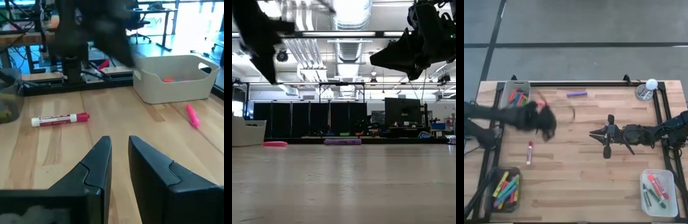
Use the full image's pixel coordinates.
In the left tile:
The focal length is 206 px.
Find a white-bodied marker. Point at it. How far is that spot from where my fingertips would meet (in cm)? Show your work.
Where the fingertips would meet: pixel (123, 146), depth ≈ 10.9 cm
White-bodied marker: pixel (60, 119), depth ≈ 43.0 cm
Ahead = object depth - fingertip depth = 43.0 - 10.9 = 32.1 cm
Right of the fingertips ≈ -10.2 cm
Down from the fingertips ≈ -0.1 cm
Distance = √(ahead² + right² + down²) = √(32.1² + (-10.2)² + (-0.1)²) = 33.7 cm
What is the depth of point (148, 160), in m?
0.077
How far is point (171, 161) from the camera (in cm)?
7.6
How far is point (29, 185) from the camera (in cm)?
29.9
